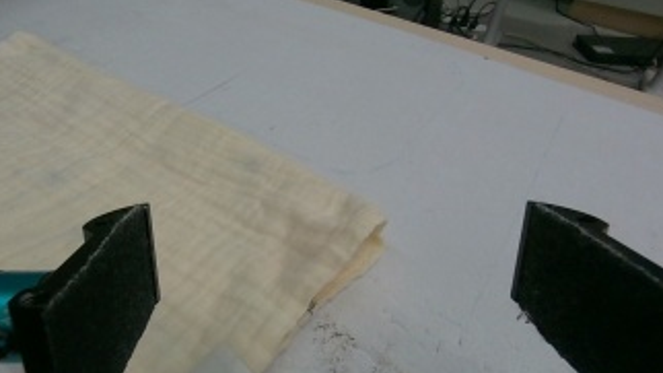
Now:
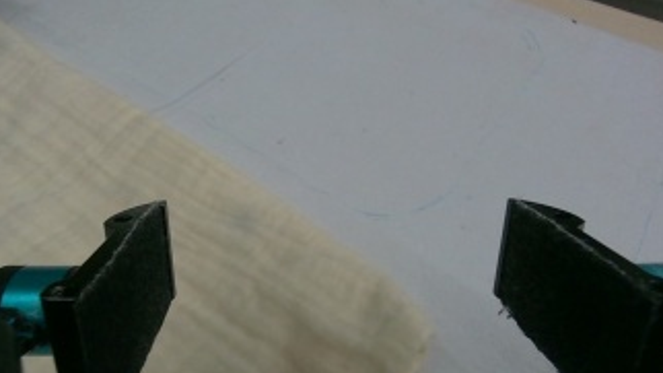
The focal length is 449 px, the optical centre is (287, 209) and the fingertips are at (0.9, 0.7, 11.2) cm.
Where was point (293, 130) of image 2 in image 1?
[282, 116]
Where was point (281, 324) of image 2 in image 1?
[281, 224]
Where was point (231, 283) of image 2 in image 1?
[244, 202]
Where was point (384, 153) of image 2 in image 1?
[349, 134]
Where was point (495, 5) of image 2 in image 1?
[429, 47]
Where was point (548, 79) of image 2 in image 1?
[467, 93]
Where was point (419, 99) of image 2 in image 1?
[373, 103]
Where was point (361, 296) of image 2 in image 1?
[336, 203]
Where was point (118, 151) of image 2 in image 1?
[152, 127]
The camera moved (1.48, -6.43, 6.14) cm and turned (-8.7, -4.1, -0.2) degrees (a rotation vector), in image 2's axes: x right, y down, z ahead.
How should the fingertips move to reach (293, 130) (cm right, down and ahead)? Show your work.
Same point in image 1: (282, 116)
Lens distortion: small
Corrected for the turn = (282, 116) rotated by (8.7, 4.1, 0.2) degrees = (315, 42)
Disparity in y = 42 - 130 = -88 px
Pixels from centre = 42 - 209 = -167 px
Depth = (focal length * move down - pixels from centre * move ahead) / disparity = (449 * (-6.43) - (-167) * 6.14) / (-88) = (-2887.07 - (-1025.38)) / (-88) = -1861.69 / (-88) = 21.2 cm
Right of the camera = (x - centre x) * depth / focal length = (293 - 287) * 21.2 / 449 = 0.3 cm
Down from the camera = (y - centre y) * depth / focal length = (130 - 209) * 21.2 / 449 = -3.7 cm
Offset = (right, down, depth) - fingertips = (0.3, -3.7, 21.2) - (0.9, 0.7, 11.2) = (-0.6, -4.4, 10.0) cm
If I closed now, would that point be between the fingertips? no
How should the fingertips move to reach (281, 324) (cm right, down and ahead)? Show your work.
Same point in image 1: (281, 224)
Lens distortion: small
Corrected for the turn = (281, 224) rotated by (8.7, 4.1, 0.2) degrees = (313, 156)
Disparity in y = 156 - 324 = -168 px
Pixels from centre = 156 - 209 = -53 px
Depth = (focal length * move down - pixels from centre * move ahead) / disparity = (449 * (-6.43) - (-53) * 6.14) / (-168) = (-2887.07 - (-325.42)) / (-168) = -2561.65 / (-168) = 15.2 cm
Right of the camera = (x - centre x) * depth / focal length = (281 - 287) * 15.2 / 449 = -0.2 cm
Down from the camera = (y - centre y) * depth / focal length = (324 - 209) * 15.2 / 449 = 3.9 cm
Offset = (right, down, depth) - fingertips = (-0.2, 3.9, 15.2) - (0.9, 0.7, 11.2) = (-1.1, 3.2, 4.0) cm
If I closed now, would that point be between the fingertips? no
